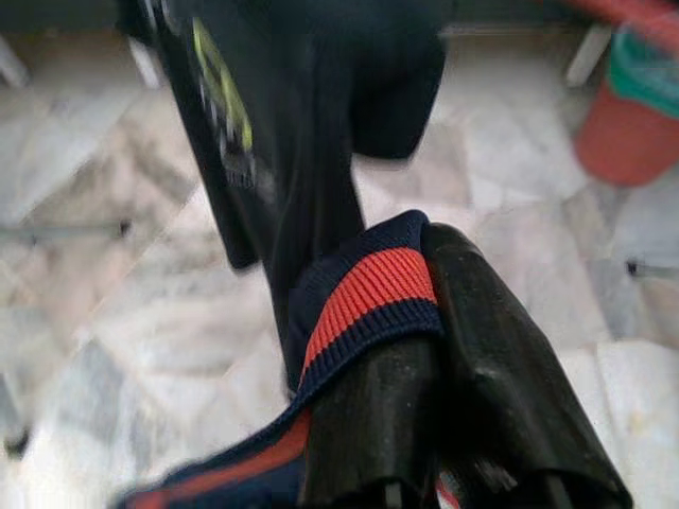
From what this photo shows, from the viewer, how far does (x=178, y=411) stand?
74.2cm

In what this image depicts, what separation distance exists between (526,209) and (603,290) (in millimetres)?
220

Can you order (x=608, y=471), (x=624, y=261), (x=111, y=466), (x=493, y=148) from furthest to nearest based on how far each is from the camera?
1. (x=493, y=148)
2. (x=624, y=261)
3. (x=111, y=466)
4. (x=608, y=471)

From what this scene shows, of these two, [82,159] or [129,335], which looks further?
[82,159]

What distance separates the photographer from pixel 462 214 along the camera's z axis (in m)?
0.93

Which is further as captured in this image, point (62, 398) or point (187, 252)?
point (187, 252)

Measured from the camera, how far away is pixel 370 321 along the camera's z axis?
0.197 ft

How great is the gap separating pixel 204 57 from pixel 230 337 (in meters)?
0.65

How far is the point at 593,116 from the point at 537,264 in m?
0.35

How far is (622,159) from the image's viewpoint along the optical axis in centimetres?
89.2

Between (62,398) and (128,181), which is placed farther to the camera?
(128,181)

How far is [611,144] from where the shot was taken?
889mm

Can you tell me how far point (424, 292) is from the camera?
64mm

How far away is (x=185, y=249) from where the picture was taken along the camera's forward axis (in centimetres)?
90.4

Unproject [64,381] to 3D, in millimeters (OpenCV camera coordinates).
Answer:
(-497, 236, 775)

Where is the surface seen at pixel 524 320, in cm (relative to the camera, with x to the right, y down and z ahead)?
(2.7, 1.0, 6.3)

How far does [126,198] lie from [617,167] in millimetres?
1079

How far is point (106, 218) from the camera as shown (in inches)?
37.43

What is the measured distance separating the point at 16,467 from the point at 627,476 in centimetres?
98.0

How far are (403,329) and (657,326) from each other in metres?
0.95

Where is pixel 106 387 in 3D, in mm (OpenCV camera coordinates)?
(-416, 245, 767)

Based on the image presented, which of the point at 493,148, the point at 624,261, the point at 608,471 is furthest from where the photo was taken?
the point at 493,148

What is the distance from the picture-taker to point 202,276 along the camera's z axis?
0.87m
